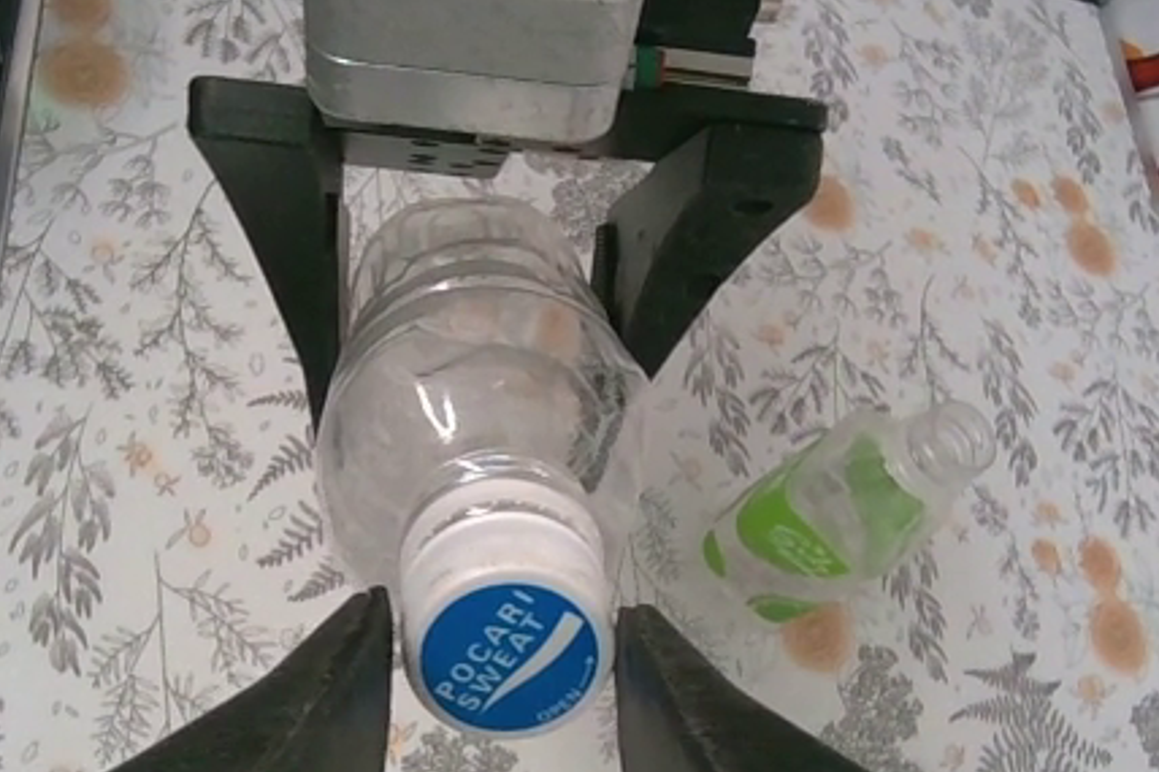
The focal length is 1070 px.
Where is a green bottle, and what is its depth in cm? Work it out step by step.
Location: (848, 507)
Opposite edges: (813, 445), (896, 562)
Size in the image = √((896 - 813)² + (562 - 445)²) = 143 px
Physical size ≈ 5.6 cm
Distance = focal length × physical size / size in the image = 1070 × 5.6 / 143 = 41.9 cm
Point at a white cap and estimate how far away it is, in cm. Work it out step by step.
Location: (505, 589)
Opposite edges: (506, 478), (506, 735)
Size in the image = 735 - 478 = 257 px
Physical size ≈ 3.7 cm
Distance = focal length × physical size / size in the image = 1070 × 3.7 / 257 = 15.4 cm
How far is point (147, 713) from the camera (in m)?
0.41
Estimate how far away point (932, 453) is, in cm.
38.1
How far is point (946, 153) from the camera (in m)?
0.68
